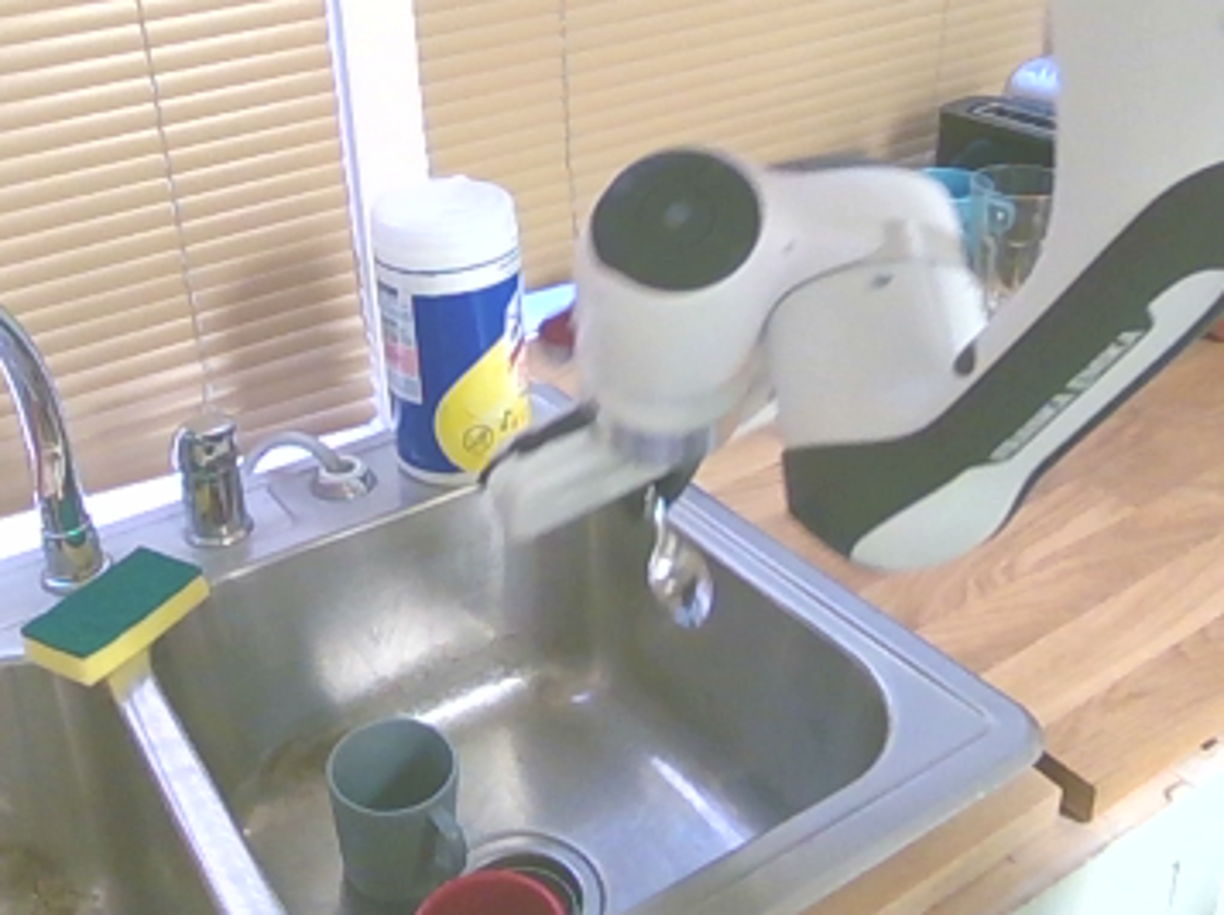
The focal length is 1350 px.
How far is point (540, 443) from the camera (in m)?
0.677
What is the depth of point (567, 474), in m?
0.686
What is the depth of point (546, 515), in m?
0.715
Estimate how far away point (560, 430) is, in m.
0.679
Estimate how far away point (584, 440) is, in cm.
69.4
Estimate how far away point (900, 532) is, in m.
0.541
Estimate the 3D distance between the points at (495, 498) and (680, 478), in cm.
14.0
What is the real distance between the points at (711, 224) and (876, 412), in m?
0.100
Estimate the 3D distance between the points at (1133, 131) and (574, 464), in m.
0.338
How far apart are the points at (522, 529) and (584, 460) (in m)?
0.056
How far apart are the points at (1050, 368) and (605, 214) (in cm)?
18.4
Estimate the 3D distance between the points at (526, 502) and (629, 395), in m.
0.114
